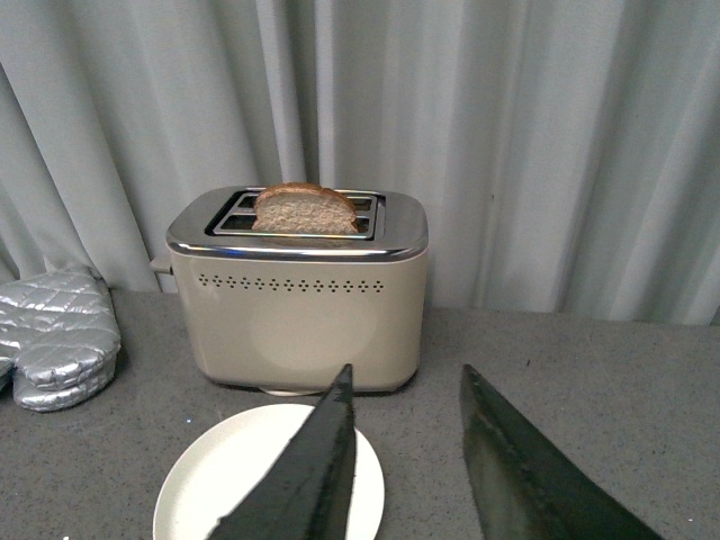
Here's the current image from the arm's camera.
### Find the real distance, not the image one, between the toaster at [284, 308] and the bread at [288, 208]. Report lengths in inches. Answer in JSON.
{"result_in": 3.7}

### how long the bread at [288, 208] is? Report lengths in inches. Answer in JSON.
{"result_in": 3.5}

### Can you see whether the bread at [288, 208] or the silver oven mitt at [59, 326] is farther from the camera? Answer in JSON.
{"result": "silver oven mitt"}

